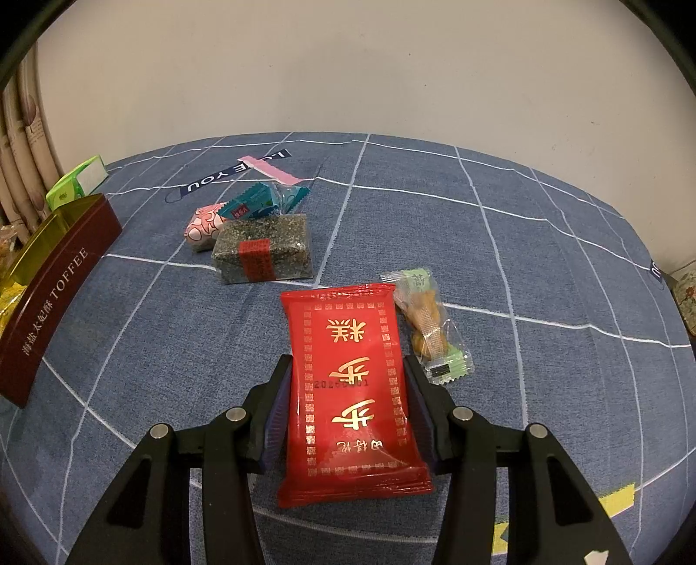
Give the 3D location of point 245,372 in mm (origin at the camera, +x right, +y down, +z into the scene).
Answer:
(-51, 39, 125)

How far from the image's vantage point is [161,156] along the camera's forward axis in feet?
1.172

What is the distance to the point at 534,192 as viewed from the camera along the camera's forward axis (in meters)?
0.256

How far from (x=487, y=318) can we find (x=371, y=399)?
0.296ft

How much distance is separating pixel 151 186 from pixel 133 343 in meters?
0.265

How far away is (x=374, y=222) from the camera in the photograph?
0.201m

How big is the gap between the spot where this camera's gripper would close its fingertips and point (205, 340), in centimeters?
8.2

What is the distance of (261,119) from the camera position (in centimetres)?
35.0

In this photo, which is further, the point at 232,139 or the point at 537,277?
the point at 232,139

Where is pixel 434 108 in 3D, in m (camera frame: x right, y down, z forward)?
(0.123, -0.261, 0.294)

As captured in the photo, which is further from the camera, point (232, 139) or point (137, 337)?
point (232, 139)

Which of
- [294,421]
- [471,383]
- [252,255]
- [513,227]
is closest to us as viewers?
[294,421]

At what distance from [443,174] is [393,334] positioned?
0.730 ft

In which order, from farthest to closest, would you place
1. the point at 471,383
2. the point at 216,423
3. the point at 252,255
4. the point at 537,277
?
the point at 537,277, the point at 252,255, the point at 471,383, the point at 216,423

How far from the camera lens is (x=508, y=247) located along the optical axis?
188 millimetres

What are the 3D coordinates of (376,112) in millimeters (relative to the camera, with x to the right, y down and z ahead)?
(43, -262, 318)

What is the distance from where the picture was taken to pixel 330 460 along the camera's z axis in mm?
88

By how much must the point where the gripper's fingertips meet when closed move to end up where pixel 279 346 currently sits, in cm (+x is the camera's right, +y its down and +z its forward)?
(-3.6, -1.0, 0.6)

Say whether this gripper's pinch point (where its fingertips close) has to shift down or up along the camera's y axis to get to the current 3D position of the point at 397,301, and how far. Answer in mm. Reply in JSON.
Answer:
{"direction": "up", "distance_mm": 33}

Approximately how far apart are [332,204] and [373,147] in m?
0.150

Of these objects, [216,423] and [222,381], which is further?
[222,381]

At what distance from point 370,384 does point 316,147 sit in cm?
30.5

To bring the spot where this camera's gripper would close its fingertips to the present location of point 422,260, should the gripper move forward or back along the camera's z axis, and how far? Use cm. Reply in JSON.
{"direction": "forward", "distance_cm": 4.5}

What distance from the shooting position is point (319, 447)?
0.297 feet

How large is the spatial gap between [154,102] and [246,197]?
48.2cm

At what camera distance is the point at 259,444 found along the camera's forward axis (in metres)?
0.065

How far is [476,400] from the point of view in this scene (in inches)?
4.51
